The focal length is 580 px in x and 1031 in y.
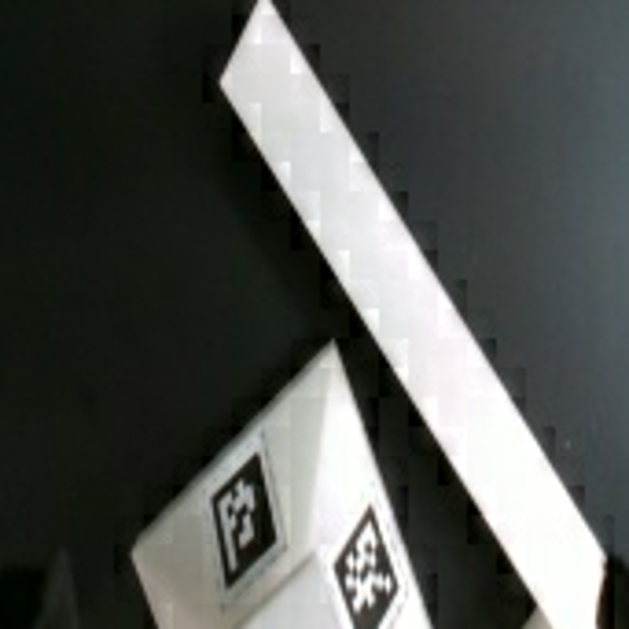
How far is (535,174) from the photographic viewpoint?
0.20 meters

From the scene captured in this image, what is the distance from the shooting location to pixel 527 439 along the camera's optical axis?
0.598ft

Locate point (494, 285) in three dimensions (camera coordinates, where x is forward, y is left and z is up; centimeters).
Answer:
(20.8, -6.4, 0.6)

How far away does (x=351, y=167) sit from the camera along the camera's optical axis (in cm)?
17.4

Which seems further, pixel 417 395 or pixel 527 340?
pixel 527 340

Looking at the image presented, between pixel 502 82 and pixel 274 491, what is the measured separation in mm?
111

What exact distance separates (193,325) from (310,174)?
0.06 m

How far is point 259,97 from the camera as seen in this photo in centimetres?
17.3

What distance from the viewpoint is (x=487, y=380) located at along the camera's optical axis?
180 mm

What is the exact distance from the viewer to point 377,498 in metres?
0.21

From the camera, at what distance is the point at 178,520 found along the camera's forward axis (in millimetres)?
210

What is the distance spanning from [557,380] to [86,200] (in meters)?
0.17

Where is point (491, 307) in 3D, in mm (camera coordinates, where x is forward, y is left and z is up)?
(209, -63, 2)

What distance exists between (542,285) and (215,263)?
11.6 cm

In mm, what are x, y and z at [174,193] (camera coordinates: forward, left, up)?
(207, 50, 25)

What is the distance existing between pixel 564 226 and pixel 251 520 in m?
0.12

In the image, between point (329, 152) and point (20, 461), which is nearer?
point (329, 152)

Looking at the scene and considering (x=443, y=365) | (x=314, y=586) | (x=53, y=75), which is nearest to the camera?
(x=314, y=586)

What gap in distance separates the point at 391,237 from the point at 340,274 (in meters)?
0.02

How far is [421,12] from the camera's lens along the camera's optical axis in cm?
20.0

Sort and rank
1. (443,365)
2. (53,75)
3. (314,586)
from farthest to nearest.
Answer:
(53,75) > (443,365) > (314,586)

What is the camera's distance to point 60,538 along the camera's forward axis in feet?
0.72
